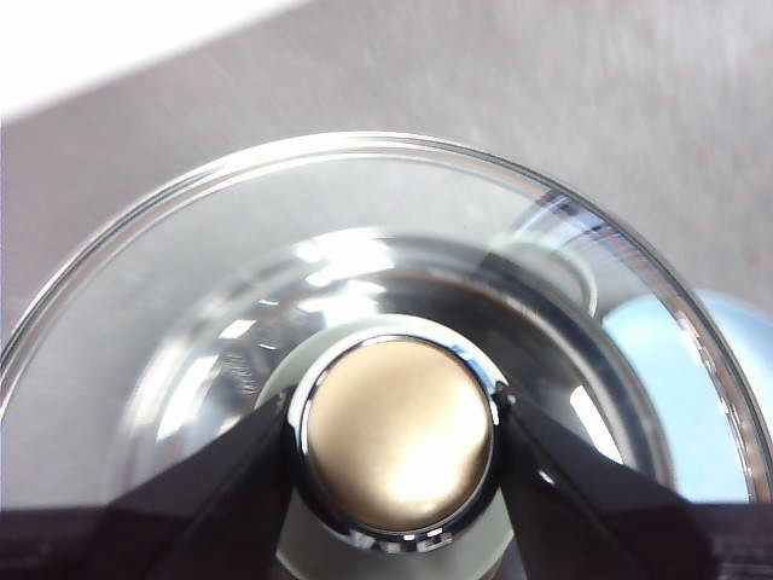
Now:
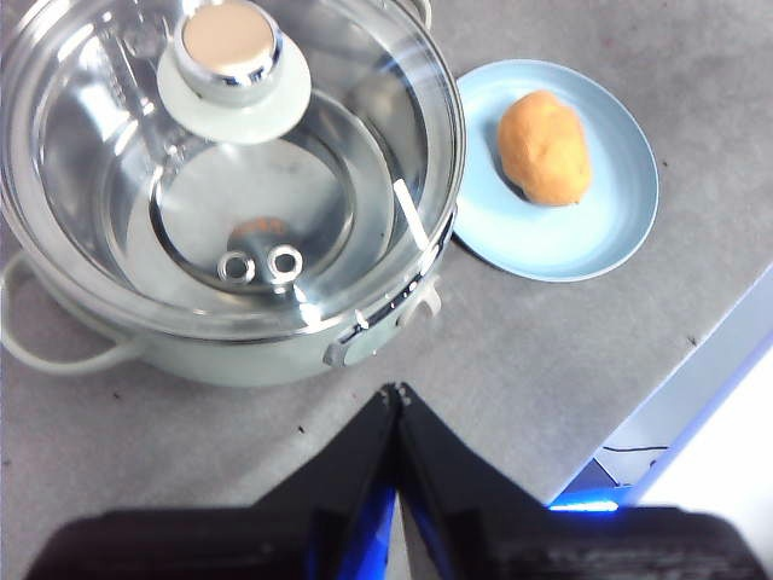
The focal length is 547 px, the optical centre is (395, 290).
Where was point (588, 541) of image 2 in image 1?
on the gripper
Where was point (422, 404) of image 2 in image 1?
on the gripper
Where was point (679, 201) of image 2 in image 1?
out of view
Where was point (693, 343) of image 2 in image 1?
out of view
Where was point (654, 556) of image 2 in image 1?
on the gripper
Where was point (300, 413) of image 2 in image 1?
out of view
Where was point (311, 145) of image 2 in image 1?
hidden
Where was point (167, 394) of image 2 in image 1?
out of view
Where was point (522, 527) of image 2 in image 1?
on the gripper
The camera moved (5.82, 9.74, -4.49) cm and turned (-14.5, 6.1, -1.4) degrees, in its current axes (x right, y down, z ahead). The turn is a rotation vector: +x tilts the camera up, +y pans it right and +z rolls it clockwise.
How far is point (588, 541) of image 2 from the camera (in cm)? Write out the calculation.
In image 1: it moves with the camera, so can't triangulate
Depth ≈ 5.3 cm
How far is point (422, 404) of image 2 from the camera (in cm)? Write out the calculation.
In image 1: it moves with the camera, so can't triangulate
Depth ≈ 11.6 cm
